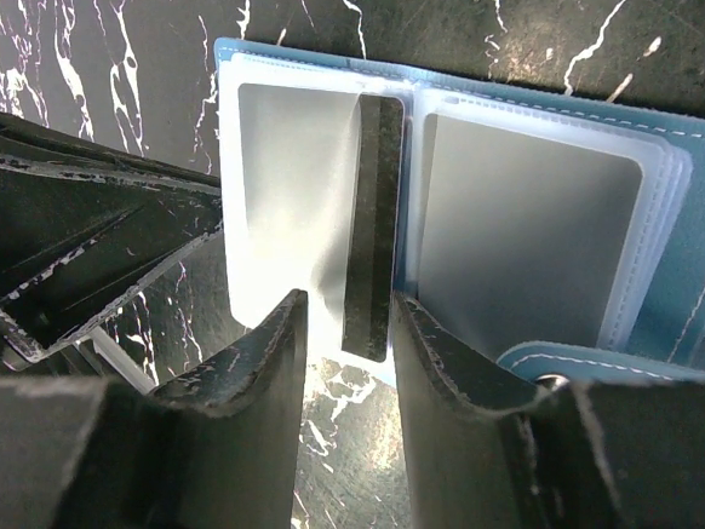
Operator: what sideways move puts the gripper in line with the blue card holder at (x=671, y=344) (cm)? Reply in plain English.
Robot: Lining my fingers up with the blue card holder at (x=671, y=344) takes a sideways move of 7.1 cm right.
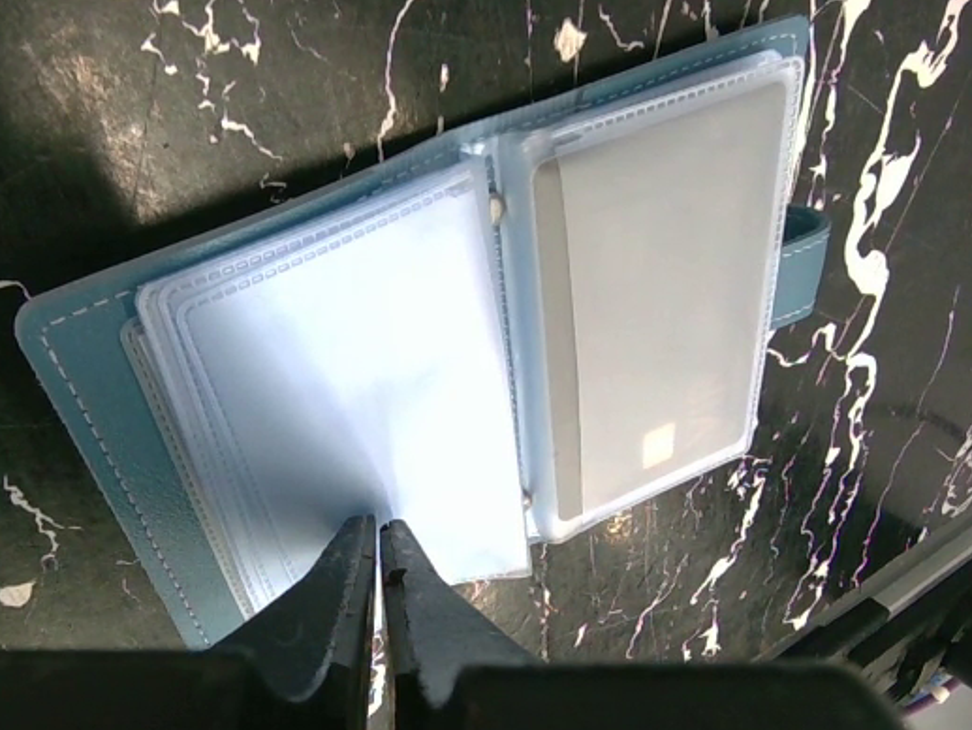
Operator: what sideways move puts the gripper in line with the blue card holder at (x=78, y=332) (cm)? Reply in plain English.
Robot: Lining my fingers up with the blue card holder at (x=78, y=332) takes a sideways move of 4.2 cm left.
